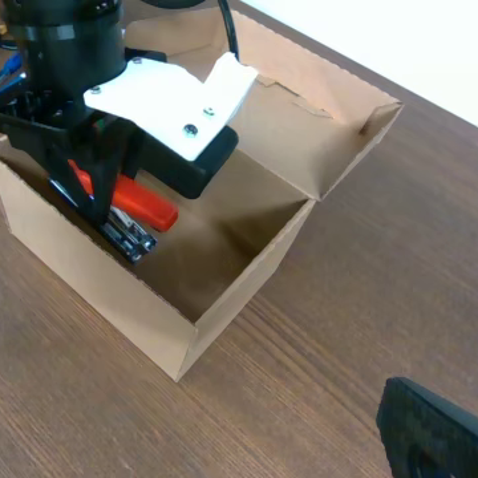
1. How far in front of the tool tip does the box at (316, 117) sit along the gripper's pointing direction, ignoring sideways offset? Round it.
33 cm
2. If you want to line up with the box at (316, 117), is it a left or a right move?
right
